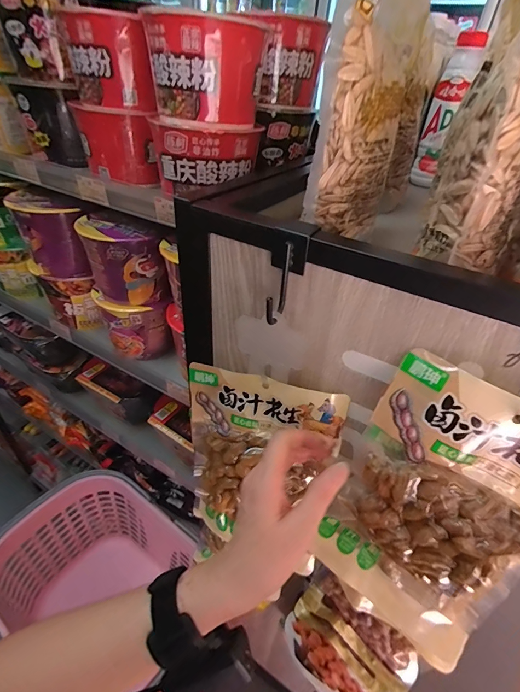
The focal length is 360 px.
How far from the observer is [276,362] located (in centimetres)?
33.3

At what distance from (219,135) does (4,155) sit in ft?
1.31

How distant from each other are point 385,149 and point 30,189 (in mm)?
552

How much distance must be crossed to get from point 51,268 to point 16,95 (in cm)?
22.9

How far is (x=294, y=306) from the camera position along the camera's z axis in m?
0.31

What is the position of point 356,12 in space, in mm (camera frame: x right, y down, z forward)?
(59, -205, 221)

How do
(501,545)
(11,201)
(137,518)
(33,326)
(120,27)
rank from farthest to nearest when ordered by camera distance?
(137,518), (33,326), (11,201), (120,27), (501,545)

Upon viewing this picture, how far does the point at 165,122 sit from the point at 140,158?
10.8cm

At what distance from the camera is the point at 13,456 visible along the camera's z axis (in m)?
1.44

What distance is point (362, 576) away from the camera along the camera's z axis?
0.34 metres

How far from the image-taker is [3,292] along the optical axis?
28.34 inches

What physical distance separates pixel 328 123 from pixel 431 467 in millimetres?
263

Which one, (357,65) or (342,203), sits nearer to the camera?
(357,65)

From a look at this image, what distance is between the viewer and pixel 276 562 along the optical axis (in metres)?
0.26

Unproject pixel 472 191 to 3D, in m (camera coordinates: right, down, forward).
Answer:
(0.140, -0.102, 0.237)

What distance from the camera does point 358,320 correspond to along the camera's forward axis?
289 millimetres

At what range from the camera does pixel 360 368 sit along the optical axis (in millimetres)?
309

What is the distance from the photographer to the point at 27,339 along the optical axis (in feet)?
2.39

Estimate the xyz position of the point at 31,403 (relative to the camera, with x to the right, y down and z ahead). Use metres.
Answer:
(-0.642, 0.161, 1.008)

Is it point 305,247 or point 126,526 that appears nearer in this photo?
point 305,247

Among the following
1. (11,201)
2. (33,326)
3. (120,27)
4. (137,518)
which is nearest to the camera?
(120,27)

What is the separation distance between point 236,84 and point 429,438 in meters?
0.40

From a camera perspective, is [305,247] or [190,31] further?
[190,31]
